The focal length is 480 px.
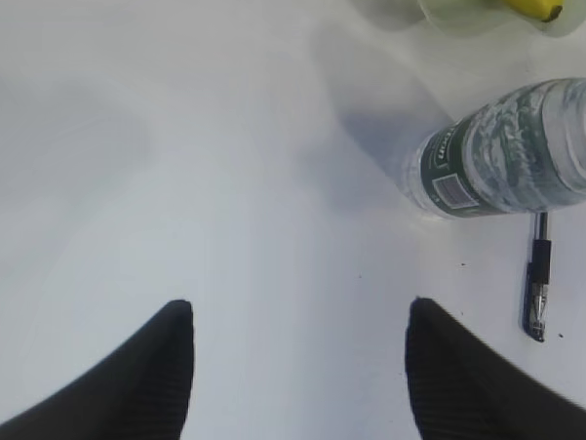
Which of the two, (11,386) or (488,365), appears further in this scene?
(11,386)

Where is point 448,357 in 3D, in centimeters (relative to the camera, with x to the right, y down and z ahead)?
(3.0, 2.6, 9.3)

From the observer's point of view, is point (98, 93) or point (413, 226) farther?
point (413, 226)

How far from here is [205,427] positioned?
0.30m

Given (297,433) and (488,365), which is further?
(297,433)

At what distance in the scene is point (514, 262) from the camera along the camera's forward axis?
0.33m

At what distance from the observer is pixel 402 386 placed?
0.32 m

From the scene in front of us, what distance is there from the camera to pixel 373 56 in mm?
326

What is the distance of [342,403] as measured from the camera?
0.31 m

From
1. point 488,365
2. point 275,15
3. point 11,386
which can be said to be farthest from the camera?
point 275,15

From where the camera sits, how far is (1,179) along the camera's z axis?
28.8 centimetres

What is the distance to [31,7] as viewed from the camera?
0.29m

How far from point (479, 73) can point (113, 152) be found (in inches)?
9.93

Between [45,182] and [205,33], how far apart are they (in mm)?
136

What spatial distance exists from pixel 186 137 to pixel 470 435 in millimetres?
258

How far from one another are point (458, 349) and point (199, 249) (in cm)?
22.9

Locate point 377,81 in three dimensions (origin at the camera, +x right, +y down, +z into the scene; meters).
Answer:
(0.058, -0.094, 0.325)

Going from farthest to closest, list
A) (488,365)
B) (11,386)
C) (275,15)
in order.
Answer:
1. (275,15)
2. (11,386)
3. (488,365)

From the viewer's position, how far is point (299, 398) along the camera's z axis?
307 mm

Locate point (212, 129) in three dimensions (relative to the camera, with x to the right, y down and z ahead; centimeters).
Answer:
(-5.2, -5.8, 30.7)

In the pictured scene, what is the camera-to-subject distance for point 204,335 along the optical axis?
30.0cm

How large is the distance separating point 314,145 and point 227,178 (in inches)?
2.41

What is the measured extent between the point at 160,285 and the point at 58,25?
17.3cm
